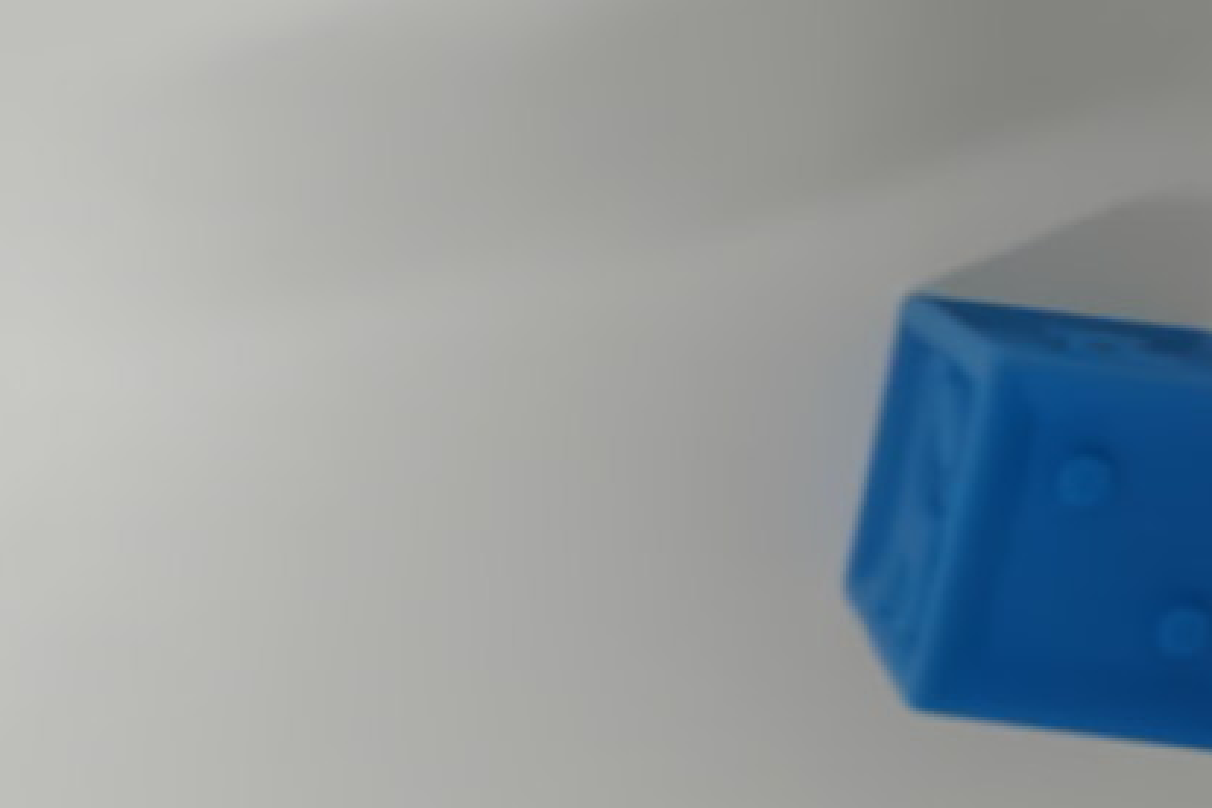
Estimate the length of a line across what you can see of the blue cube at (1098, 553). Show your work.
True size ≈ 6.6 cm
Edges: (1063, 728), (1145, 326)
Size in pixels = sqrt((1145 - 1063)^2 + (728 - 326)^2) = 410 px
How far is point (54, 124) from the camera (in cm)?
24.4
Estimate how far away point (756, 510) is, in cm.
26.2
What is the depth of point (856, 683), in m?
0.27
